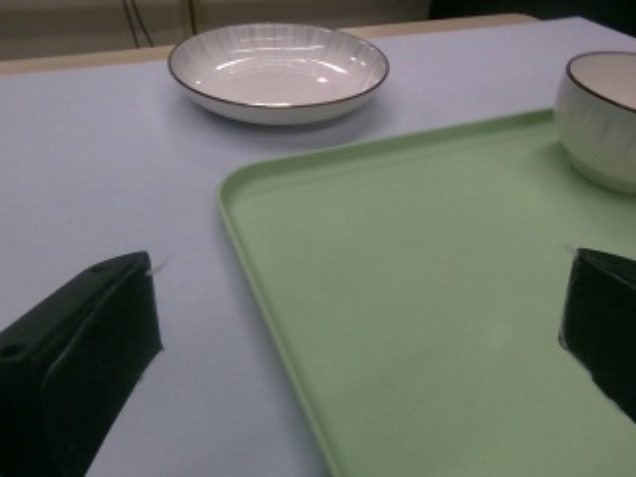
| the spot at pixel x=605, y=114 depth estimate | 25.0 centimeters |
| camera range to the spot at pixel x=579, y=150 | 27.6 centimeters |
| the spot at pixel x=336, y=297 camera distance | 21.3 centimeters |
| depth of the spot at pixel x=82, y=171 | 27.7 centimeters |
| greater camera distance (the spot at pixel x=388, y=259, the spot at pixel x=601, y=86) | the spot at pixel x=601, y=86 |
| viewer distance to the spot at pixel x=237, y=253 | 23.4 centimeters |
